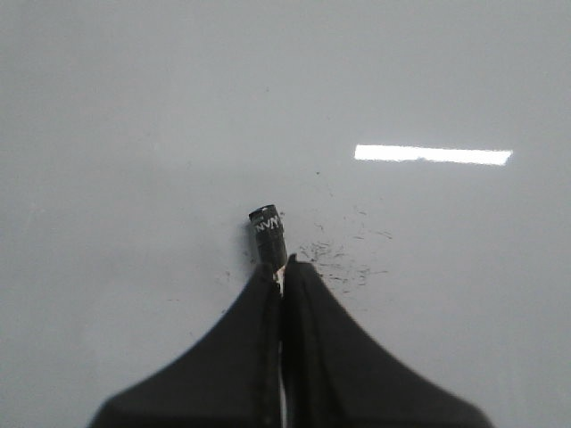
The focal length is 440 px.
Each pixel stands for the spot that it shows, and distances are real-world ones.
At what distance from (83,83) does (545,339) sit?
0.38m

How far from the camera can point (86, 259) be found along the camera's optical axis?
0.33 meters

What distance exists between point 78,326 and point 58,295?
28mm

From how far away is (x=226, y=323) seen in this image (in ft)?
0.29

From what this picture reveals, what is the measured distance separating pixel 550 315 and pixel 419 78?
0.632ft

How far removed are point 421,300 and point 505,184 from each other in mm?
101

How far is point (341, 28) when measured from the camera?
0.30 metres

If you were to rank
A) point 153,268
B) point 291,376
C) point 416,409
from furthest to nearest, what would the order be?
point 153,268 → point 291,376 → point 416,409

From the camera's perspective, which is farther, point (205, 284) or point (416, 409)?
point (205, 284)

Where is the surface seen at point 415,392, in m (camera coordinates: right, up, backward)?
(0.019, -0.029, -0.064)

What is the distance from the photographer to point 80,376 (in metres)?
0.34

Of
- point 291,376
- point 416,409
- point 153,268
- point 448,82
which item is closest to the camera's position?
point 416,409

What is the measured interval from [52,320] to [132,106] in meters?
0.17

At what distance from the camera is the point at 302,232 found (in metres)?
0.32

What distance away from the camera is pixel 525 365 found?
1.049ft

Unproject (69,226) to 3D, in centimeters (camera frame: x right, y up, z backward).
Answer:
(-16.2, -2.4, -32.9)

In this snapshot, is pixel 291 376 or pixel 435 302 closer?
pixel 291 376

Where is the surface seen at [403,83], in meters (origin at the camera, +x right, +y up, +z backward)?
(0.082, 0.077, -0.305)

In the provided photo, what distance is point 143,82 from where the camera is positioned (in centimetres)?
31.8

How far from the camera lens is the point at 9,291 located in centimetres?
33.6

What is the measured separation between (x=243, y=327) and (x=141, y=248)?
260mm

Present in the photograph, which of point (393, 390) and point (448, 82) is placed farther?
point (448, 82)

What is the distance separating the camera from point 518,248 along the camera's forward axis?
310 millimetres
